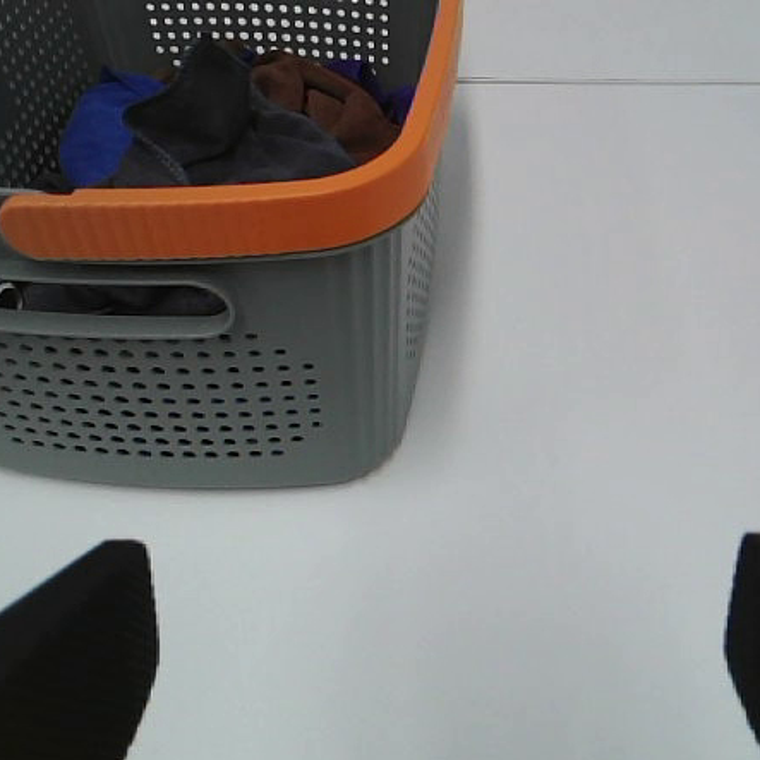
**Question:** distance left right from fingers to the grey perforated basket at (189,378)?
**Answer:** 0.102 m left.

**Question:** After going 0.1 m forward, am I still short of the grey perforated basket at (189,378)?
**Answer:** Yes.

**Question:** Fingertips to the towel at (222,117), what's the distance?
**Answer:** 0.402 m.

